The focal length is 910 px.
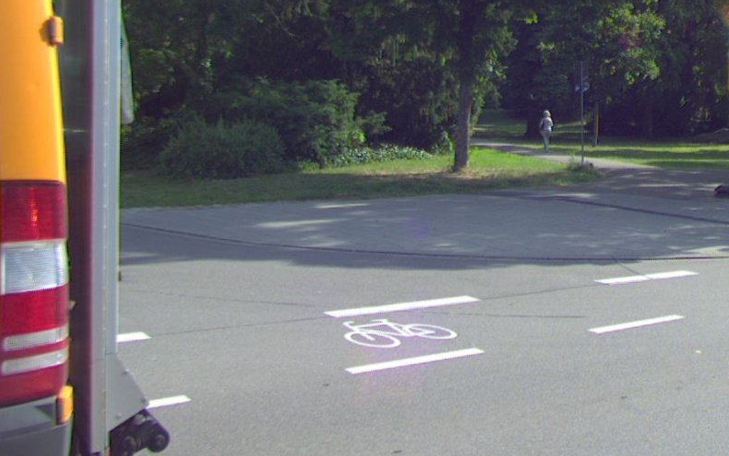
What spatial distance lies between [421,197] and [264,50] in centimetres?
1367

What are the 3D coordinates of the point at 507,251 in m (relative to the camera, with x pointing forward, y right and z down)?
(10.88, 1.71, 0.28)

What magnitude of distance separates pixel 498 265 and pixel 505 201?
6274 millimetres

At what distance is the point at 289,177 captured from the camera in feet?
66.7

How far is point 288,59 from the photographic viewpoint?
28.3m

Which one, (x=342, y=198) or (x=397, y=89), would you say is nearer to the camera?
(x=342, y=198)

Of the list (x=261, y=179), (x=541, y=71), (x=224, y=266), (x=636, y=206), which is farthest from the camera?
(x=541, y=71)

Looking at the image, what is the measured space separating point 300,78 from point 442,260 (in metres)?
19.0

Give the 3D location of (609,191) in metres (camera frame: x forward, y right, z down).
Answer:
(17.70, 4.86, -0.67)

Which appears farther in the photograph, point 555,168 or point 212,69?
point 212,69

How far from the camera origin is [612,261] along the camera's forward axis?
1010 cm

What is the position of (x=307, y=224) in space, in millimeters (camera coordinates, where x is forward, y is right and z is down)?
(13301, -786, -58)

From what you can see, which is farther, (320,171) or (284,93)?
(284,93)

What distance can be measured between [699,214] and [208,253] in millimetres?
7840

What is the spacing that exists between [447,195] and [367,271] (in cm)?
844

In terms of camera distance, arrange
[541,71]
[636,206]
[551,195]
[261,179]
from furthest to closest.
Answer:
[541,71] > [261,179] > [551,195] > [636,206]

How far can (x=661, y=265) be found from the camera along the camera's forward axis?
9800 millimetres

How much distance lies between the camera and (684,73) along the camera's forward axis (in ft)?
171

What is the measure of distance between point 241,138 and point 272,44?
7.17 meters

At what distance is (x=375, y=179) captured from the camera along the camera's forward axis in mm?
20018

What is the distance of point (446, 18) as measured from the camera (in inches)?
829

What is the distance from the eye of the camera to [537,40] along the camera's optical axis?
46.4 metres

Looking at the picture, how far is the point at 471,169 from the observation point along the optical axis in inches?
881
